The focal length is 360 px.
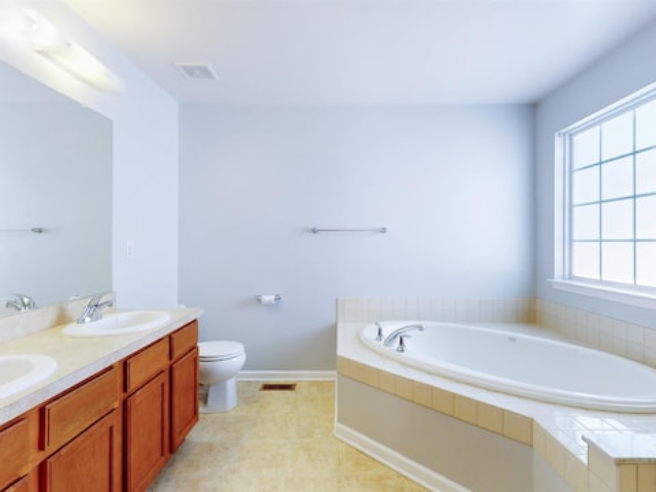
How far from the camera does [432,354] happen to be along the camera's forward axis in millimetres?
2712

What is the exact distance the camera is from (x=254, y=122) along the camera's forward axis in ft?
10.2

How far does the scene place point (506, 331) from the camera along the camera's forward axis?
2610mm

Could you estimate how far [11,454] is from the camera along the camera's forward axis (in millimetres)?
1006

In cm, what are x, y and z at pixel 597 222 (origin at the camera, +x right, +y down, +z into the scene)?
(191, -17, 234)

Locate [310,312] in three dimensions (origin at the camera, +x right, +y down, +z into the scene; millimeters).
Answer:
(-130, 569, 3082)

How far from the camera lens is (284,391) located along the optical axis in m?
2.87

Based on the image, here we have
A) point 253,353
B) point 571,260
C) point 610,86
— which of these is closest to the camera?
point 610,86

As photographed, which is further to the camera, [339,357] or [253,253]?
[253,253]

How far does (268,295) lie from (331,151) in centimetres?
134

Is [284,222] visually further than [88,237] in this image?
Yes

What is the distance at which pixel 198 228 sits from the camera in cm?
313

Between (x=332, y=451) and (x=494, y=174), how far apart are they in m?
2.43

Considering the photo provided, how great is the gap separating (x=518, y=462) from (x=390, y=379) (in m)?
0.68

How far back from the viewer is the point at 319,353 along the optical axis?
3.08 meters

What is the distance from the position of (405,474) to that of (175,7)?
8.63 ft

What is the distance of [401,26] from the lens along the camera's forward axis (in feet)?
6.25

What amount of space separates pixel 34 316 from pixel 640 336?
3.06 metres

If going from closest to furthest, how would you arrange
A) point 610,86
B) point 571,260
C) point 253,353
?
point 610,86 → point 571,260 → point 253,353

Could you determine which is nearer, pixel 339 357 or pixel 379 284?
pixel 339 357

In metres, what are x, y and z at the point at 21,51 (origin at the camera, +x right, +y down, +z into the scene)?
(-1.33, -0.86, 1.70)

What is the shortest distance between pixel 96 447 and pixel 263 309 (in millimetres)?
1795

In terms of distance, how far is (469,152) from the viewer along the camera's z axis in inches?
116
